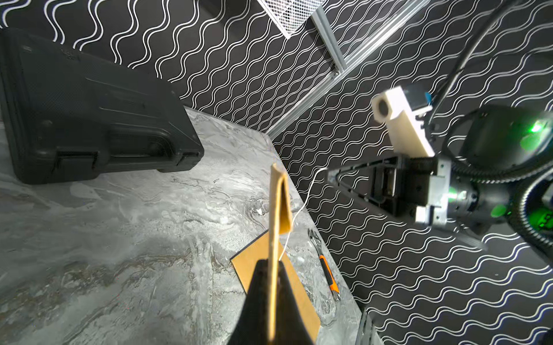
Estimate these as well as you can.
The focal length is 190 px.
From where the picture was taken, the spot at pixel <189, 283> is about 29.5 cm away.
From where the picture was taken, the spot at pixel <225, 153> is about 55.1 cm away.
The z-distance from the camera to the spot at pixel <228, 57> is 52.0 cm.
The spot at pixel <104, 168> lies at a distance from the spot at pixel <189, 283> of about 19.5 cm.
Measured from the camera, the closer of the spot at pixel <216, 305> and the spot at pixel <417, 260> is the spot at pixel <216, 305>.
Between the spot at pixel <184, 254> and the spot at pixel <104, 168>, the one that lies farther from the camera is the spot at pixel <184, 254>.
